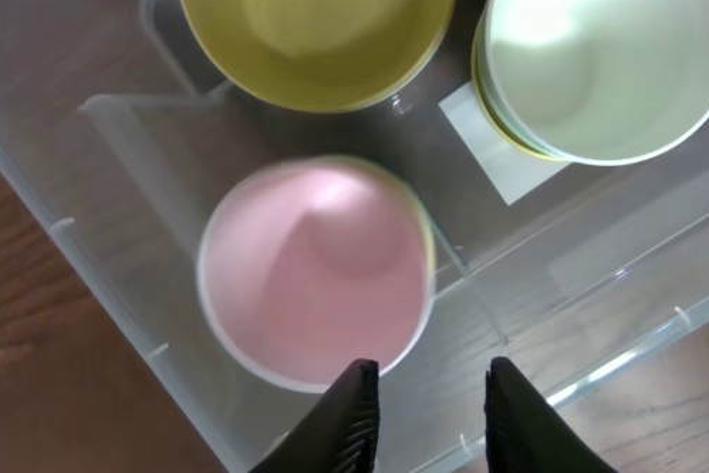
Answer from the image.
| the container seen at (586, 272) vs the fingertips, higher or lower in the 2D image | Higher. |
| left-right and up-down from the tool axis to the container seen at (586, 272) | Right 9.9 cm and down 7.8 cm. |
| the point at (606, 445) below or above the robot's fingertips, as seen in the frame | Below. |
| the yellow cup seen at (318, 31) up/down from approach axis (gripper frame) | Up 5.4 cm. |
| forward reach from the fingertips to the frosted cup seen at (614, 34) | 13.6 cm. |
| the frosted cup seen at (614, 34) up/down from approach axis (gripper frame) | Up 5.6 cm. |
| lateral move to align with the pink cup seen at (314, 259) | Left 3.6 cm. |
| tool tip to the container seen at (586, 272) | 20.5 cm. |
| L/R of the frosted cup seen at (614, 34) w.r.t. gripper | Right. |
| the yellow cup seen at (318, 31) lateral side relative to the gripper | Left. |
